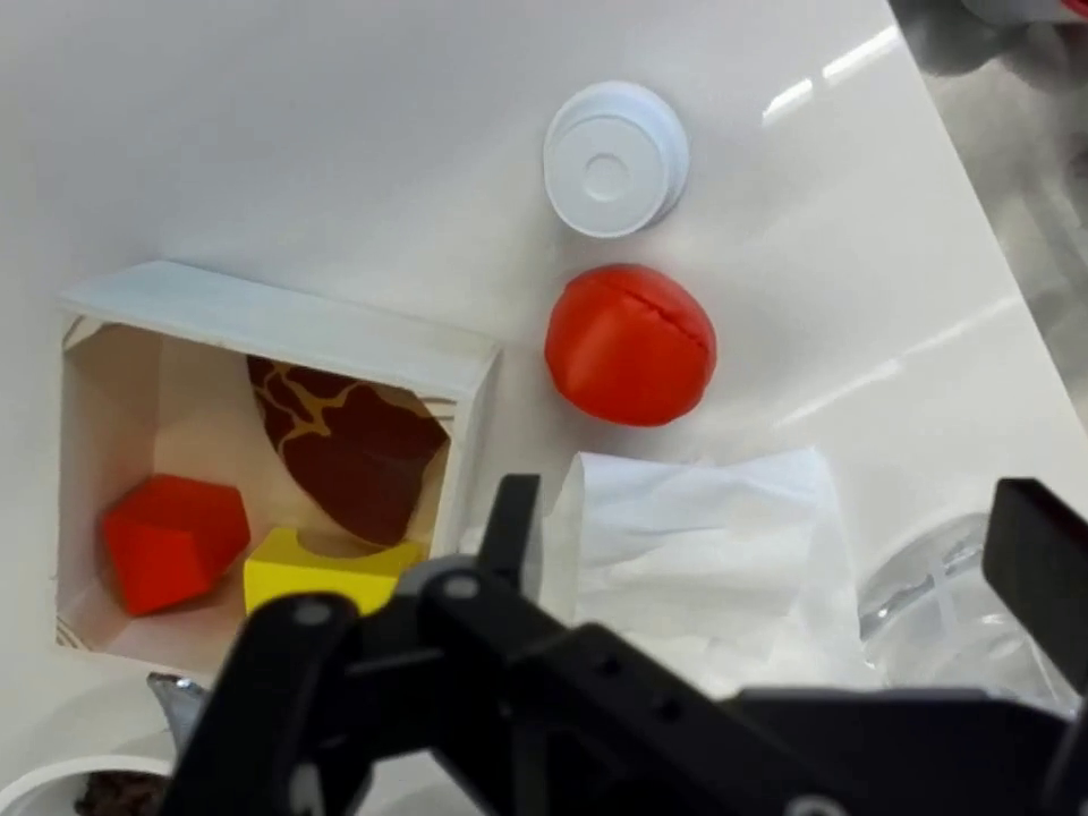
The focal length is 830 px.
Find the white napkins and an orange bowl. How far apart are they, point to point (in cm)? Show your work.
White napkins: at (712, 554), depth ≈ 27.9 cm
Orange bowl: at (631, 345), depth ≈ 26.6 cm
Gap across the image ≈ 7.5 cm
Depth gap = 27.9 - 26.6 = 1.3 cm
Total distance = √(gap across the image² + depth gap²) = √(7.5² + 1.3²) = 7.6 cm
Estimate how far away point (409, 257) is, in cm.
30.7
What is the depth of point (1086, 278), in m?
0.48
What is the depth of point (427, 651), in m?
0.11
